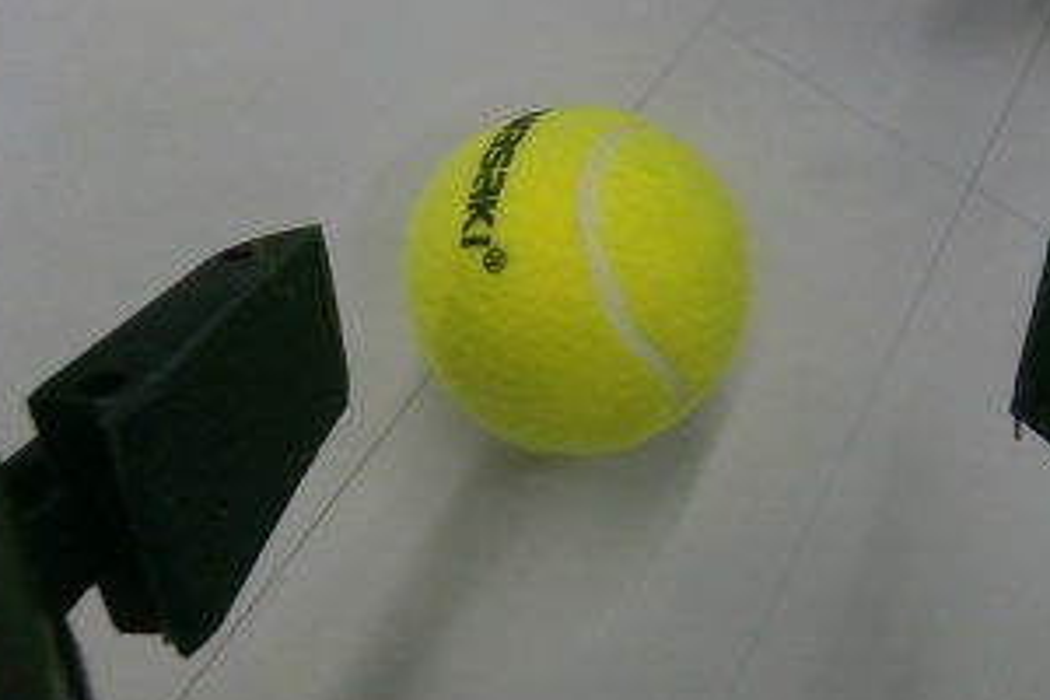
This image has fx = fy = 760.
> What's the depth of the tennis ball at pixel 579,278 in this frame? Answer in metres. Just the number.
0.120
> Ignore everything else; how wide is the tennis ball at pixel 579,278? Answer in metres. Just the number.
0.061
